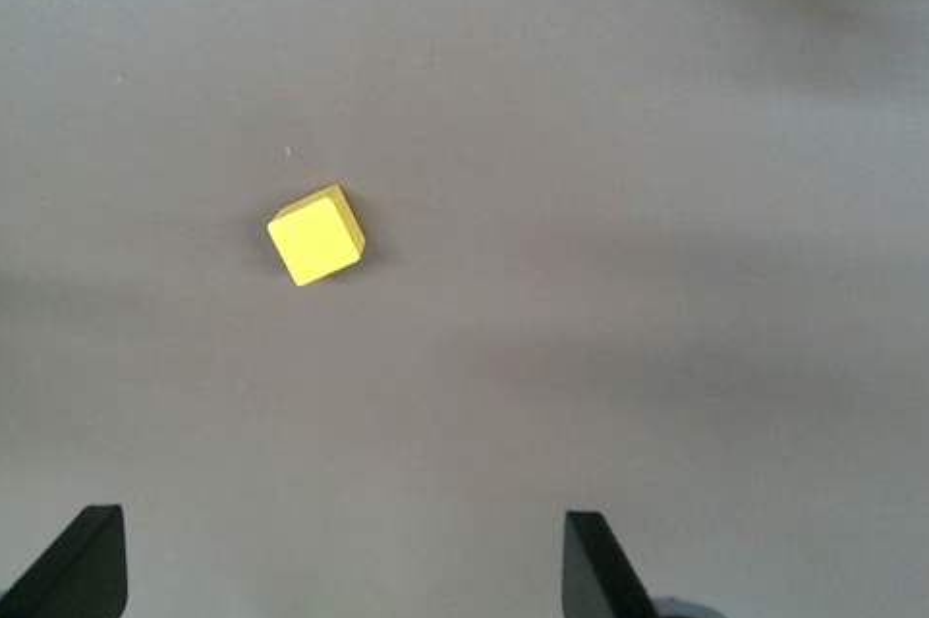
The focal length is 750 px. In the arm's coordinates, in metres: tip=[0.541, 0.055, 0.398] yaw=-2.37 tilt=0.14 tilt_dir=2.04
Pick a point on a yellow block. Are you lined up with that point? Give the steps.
Yellow block: pixel (315, 234)
Where the gripper would land: (403, 202)
Offset right in the picture ≈ -0.058 m
Offset up in the picture ≈ -0.012 m
Picture right, in the arm's axes = (cos(yaw), sin(yaw)) = (cos(-2.37), sin(-2.37)) = (-0.717, -0.697)
Picture up, in the arm's axes = (-sin(yaw), cos(yaw)) = (0.697, -0.717)
Move = offset right * picture right + offset up * picture up = -0.058 * (-0.717, -0.697) + (-0.012) * (0.697, -0.717) = (0.033, 0.049) m
New position = tip + move = (0.541, 0.055) + (0.033, 0.049) = (0.574, 0.104) m
Distance to move = sqrt(0.033^2 + 0.049^2) = 0.059 m
Lined up (within 0.02 m)? 0.059 >= 0.02, so no
